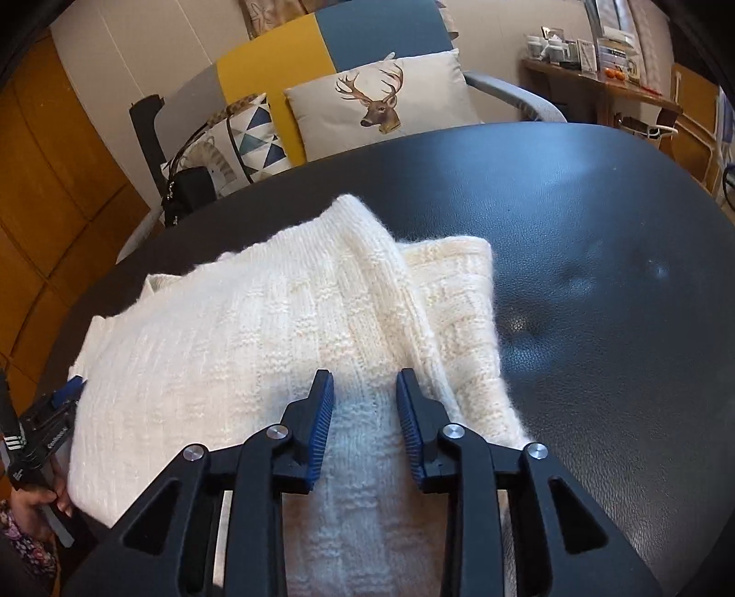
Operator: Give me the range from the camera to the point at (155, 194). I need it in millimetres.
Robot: 1185
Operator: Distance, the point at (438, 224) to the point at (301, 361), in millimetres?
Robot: 161
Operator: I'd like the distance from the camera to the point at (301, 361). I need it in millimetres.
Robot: 140
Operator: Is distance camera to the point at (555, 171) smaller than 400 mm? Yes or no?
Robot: yes
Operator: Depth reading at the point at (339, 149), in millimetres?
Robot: 681
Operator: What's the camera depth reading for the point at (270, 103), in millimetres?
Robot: 685
